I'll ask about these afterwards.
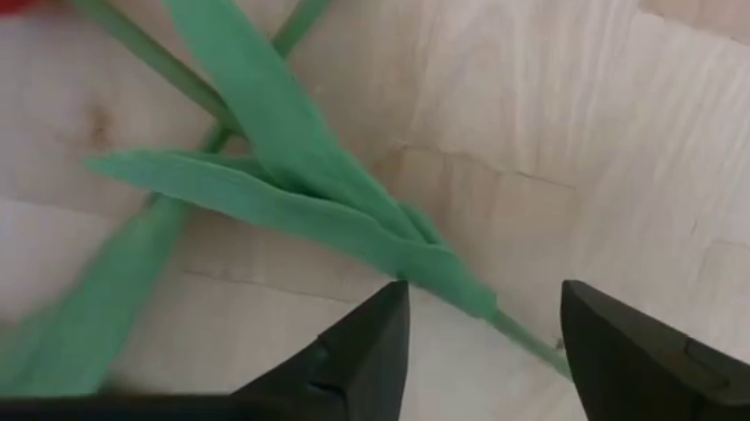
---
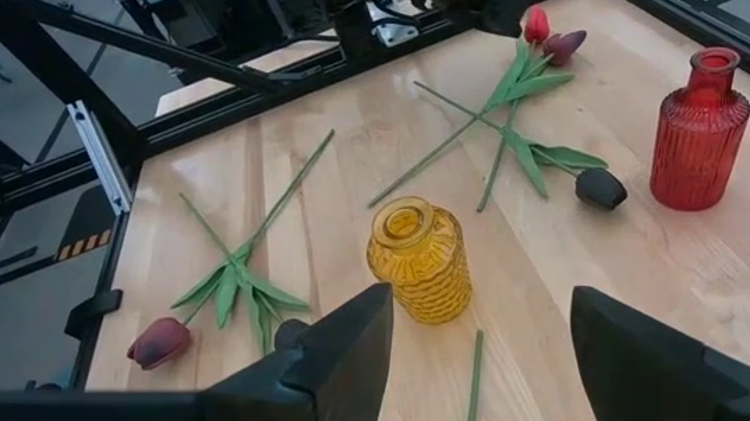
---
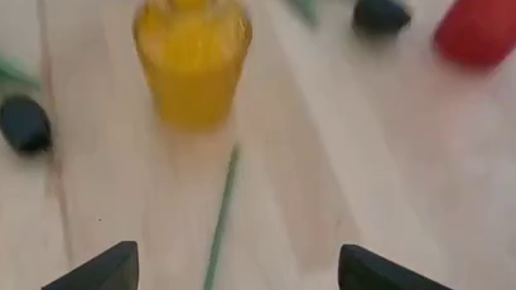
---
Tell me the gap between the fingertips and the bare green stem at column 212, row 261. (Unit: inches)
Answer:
6.2 inches
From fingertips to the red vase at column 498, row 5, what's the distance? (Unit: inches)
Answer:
11.6 inches
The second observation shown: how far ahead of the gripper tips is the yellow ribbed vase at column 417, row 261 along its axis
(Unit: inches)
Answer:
7.2 inches
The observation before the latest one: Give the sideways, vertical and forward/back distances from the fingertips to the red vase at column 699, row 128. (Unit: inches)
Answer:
right by 6.7 inches, up by 0.2 inches, forward by 9.0 inches
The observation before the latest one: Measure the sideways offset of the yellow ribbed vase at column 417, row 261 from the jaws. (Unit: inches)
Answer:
left by 1.1 inches
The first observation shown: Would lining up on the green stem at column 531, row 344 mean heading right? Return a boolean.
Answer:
true
